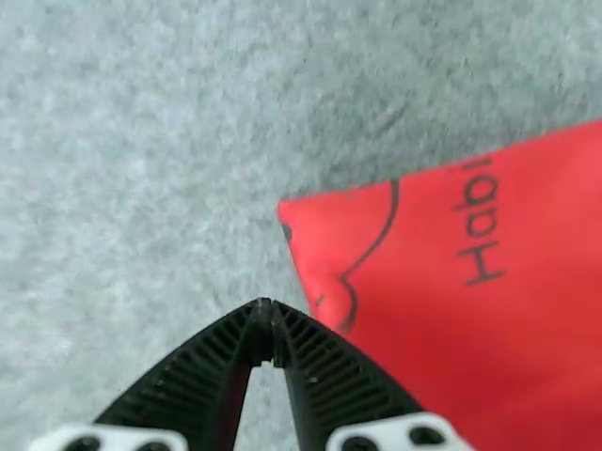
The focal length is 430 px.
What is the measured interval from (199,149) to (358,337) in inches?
3.94

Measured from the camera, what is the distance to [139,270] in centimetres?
18.7

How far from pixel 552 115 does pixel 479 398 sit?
0.118m

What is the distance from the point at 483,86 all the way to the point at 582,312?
0.319ft

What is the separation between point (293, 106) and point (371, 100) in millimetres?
32

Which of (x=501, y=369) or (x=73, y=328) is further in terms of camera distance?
(x=73, y=328)

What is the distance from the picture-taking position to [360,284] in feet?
0.544

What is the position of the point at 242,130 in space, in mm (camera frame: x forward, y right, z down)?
(179, -20, -38)

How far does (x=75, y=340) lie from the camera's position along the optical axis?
7.53 inches

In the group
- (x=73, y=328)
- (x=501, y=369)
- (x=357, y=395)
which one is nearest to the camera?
(x=357, y=395)

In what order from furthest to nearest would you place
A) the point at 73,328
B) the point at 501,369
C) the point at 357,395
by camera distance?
the point at 73,328 > the point at 501,369 > the point at 357,395

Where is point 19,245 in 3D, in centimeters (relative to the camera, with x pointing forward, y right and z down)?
(18.6, -11.8, 1.0)

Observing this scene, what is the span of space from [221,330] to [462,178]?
0.376ft

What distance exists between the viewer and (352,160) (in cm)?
17.9

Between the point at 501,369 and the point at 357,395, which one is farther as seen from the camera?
the point at 501,369

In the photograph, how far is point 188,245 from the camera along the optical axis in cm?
18.5

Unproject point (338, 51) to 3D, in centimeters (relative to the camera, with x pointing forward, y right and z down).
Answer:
(17.4, 1.9, -6.9)

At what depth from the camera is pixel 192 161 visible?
0.181 metres

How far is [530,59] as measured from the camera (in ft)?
0.568

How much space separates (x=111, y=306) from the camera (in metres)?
0.189

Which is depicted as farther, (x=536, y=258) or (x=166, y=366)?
(x=536, y=258)

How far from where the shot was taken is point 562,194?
0.169 m

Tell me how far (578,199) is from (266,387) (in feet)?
0.494
